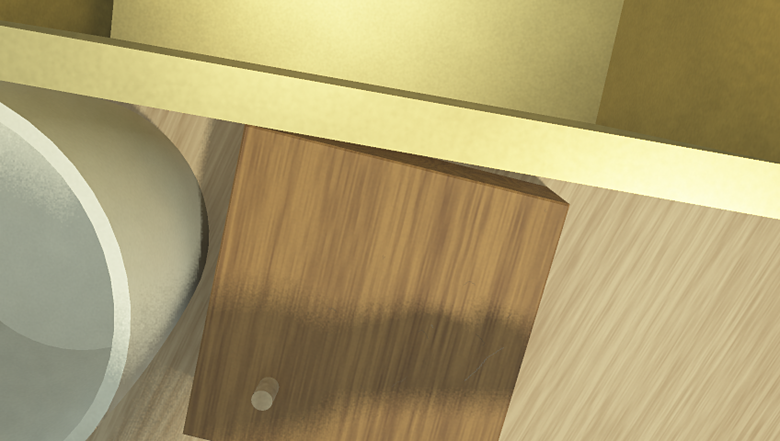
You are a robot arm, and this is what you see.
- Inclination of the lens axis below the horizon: 79°
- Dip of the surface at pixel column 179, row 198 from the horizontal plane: 84°
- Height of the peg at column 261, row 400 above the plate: 0.8 cm
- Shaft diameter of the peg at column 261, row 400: 0.5 cm
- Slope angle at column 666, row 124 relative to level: 90°
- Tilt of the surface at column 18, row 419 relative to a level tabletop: 86°
